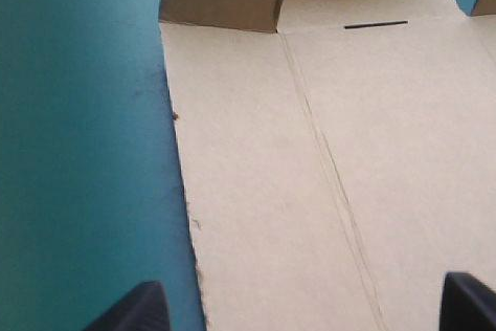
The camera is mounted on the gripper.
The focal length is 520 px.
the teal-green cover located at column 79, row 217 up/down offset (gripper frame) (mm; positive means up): -64
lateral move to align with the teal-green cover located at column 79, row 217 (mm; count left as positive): 136
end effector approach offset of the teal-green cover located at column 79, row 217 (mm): 192
